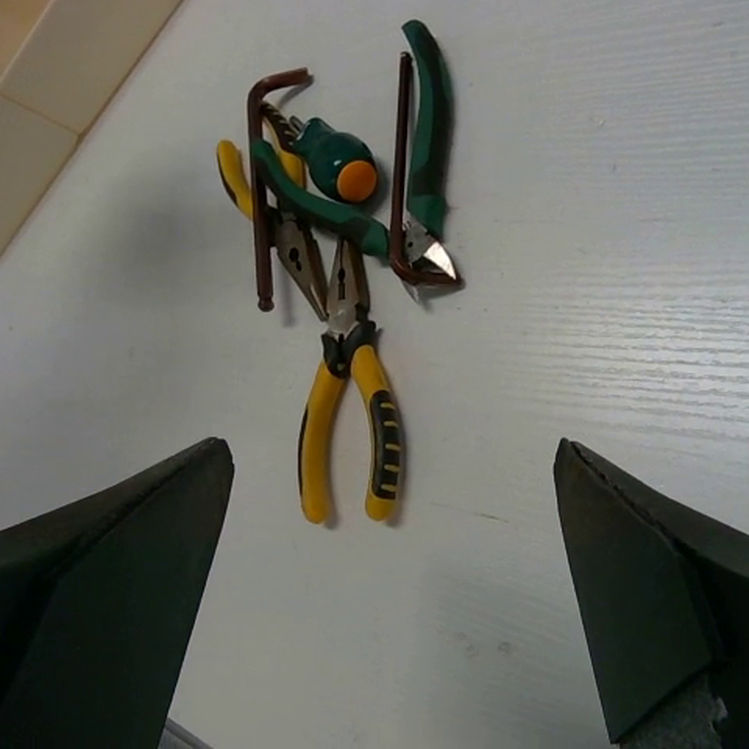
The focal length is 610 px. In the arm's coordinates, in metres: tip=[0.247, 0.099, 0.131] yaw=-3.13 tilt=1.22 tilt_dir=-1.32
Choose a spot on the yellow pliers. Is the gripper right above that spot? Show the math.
Yellow pliers: pixel (347, 342)
Spot straight below the gripper: (563, 490)
Gap right in the image ~ -0.102 m
Gap up in the image ~ 0.076 m
Image right, in the arm's axes = (cos(yaw), sin(yaw)) = (cos(-3.13), sin(-3.13)) = (-1.000, -0.012)
Image up, in the arm's axes = (-sin(yaw), cos(yaw)) = (0.012, -1.000)
Move = gap right * image right + gap up * image up = -0.102 * (-1.000, -0.012) + 0.076 * (0.012, -1.000) = (0.103, -0.075) m
Goal = tip + move = (0.247, 0.099) + (0.103, -0.075) = (0.350, 0.024) m
Distance to move = sqrt(0.103**2 + (-0.075)**2) = 0.127 m
Lined up (within 0.02 m)? 0.127 >= 0.02, so no
